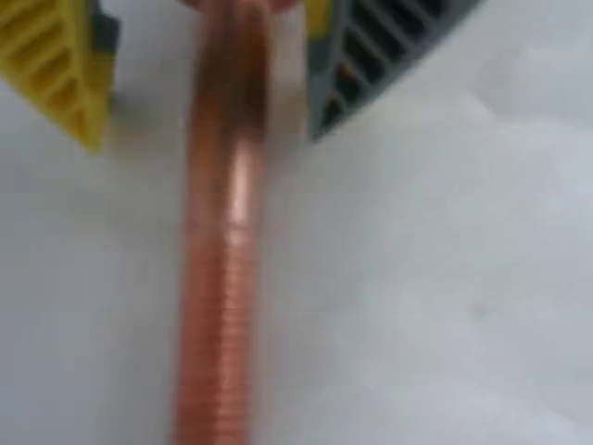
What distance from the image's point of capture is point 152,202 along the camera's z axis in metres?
0.127

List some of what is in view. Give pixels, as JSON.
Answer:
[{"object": "copper bolt", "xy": [226, 232]}]

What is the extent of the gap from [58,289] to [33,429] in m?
0.045

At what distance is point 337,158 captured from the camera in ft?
0.421

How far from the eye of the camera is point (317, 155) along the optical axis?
12.8cm

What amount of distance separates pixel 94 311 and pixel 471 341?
11.9 centimetres

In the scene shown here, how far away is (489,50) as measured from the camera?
12.6cm

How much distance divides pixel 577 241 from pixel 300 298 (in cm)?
8.8

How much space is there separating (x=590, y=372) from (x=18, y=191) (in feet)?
0.616

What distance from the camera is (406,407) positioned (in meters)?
0.134

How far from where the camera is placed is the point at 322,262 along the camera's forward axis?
12.9 centimetres

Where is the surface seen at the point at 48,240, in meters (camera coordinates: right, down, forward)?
(-0.076, 0.006, 0.130)

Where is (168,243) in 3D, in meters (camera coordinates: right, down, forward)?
(-0.039, 0.006, 0.129)

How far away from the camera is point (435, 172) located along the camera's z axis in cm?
12.8

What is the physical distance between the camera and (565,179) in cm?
12.8
